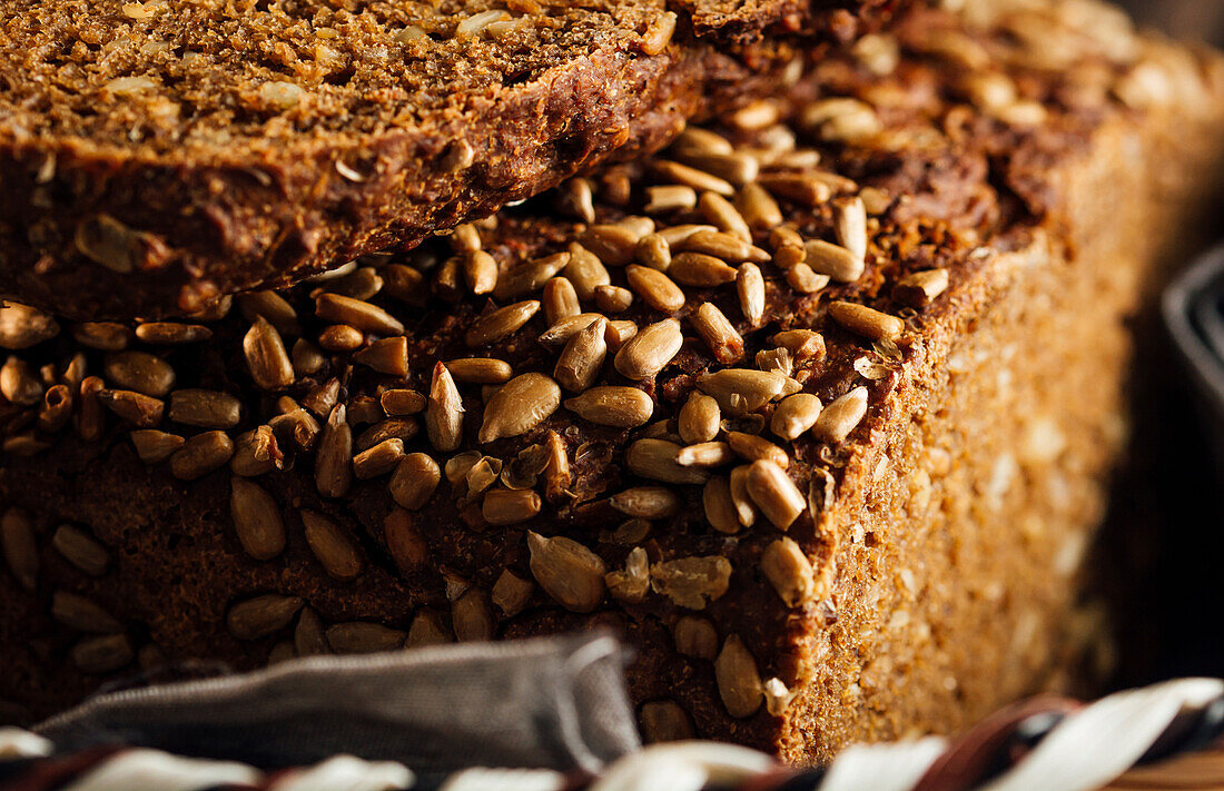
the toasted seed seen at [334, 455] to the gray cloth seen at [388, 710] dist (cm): 4.1
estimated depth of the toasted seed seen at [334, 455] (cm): 21.6
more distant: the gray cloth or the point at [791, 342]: point at [791, 342]
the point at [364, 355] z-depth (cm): 22.3
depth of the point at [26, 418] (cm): 22.7
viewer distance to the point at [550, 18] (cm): 23.0
